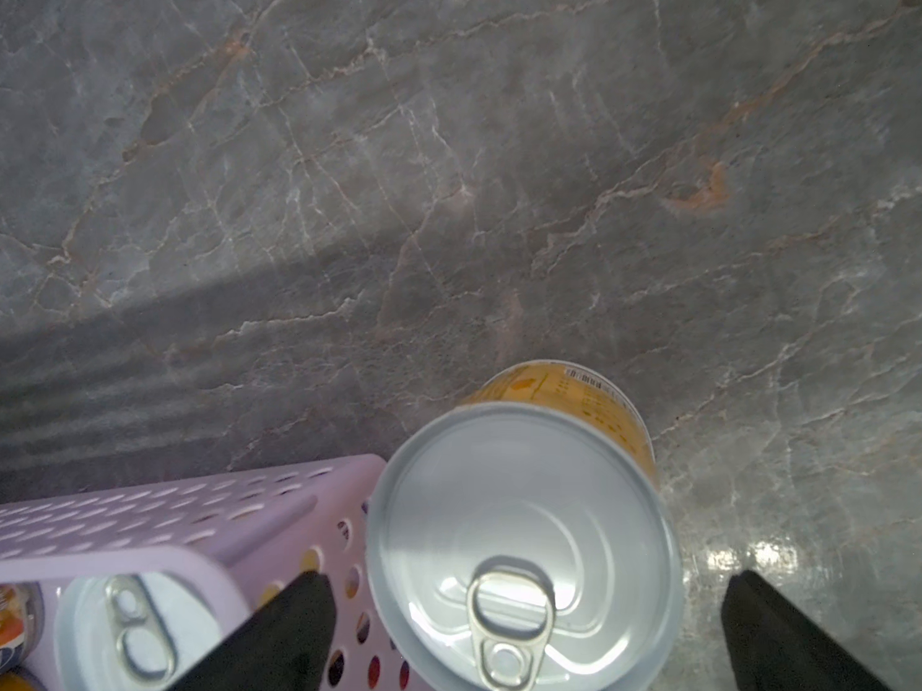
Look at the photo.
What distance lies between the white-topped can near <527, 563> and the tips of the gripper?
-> 7 millimetres.
